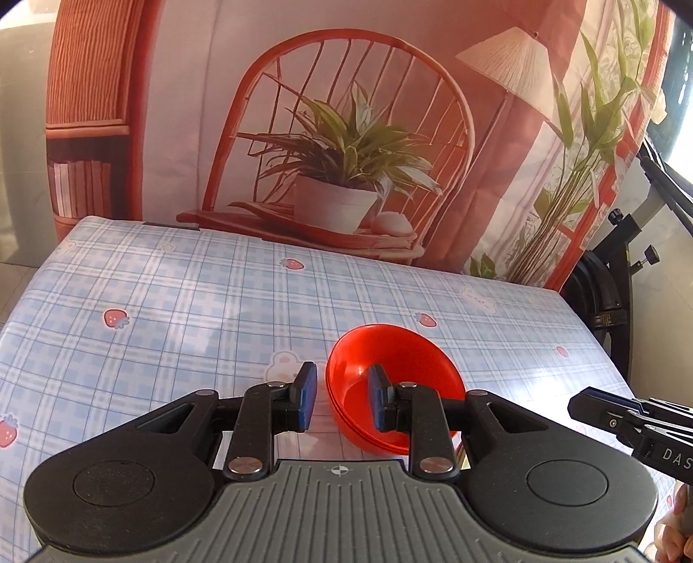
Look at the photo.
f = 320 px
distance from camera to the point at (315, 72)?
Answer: approximately 37.5 centimetres
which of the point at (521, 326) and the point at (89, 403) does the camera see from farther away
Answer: the point at (521, 326)
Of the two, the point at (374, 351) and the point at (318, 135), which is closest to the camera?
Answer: the point at (374, 351)
